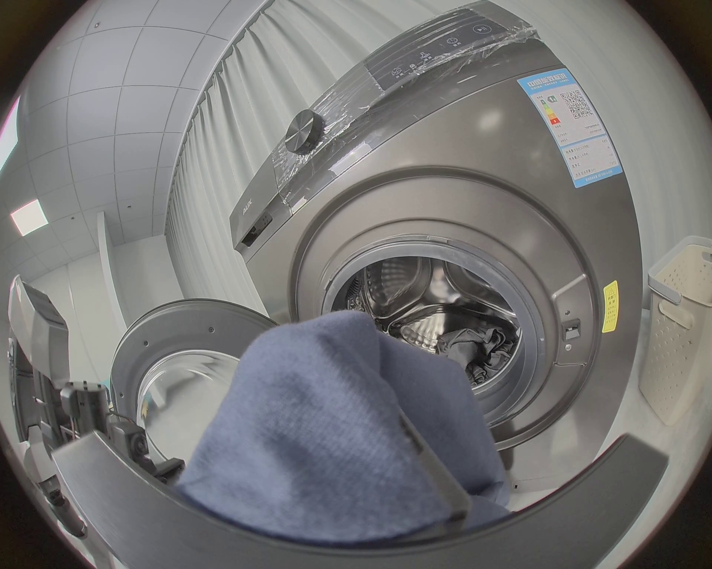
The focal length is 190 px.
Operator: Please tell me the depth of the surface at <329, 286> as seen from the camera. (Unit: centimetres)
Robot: 28.4 centimeters
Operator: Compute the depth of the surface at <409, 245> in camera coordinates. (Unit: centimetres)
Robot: 19.9 centimeters
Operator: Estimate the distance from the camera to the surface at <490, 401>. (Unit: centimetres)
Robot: 23.2 centimeters
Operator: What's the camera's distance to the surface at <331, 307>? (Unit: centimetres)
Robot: 29.5 centimeters
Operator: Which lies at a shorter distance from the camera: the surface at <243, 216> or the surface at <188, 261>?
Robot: The surface at <243, 216>
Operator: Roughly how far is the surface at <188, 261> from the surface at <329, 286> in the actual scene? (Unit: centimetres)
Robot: 341.0 centimeters
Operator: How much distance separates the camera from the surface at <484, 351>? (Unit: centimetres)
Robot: 37.3 centimeters
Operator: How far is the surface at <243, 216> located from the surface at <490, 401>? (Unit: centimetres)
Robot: 55.0 centimeters
